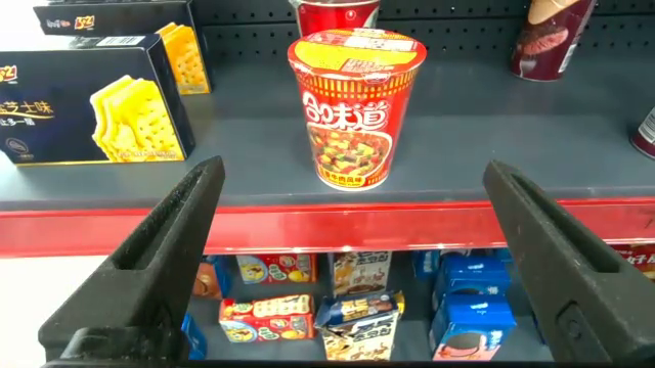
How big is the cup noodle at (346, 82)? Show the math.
True size ≈ 10.8 cm
Opposite edges: (318, 172), (364, 30)
Apparent size = √((364 - 318)² + (172 - 30)²) = 149 px
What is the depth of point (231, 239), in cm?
25.5
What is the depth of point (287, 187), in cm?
25.8
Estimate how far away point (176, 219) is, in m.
0.09
